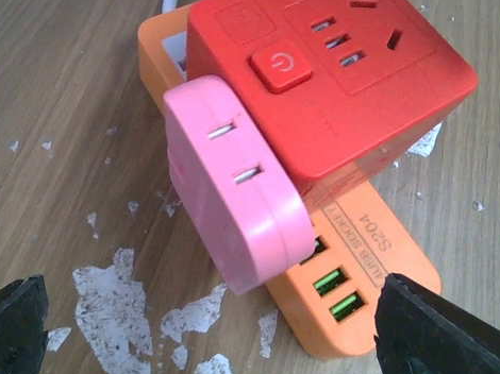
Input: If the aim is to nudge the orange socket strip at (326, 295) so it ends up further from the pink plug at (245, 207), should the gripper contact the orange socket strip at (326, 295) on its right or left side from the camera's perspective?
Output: Left.
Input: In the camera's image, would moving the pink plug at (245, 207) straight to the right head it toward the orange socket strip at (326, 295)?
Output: Yes.
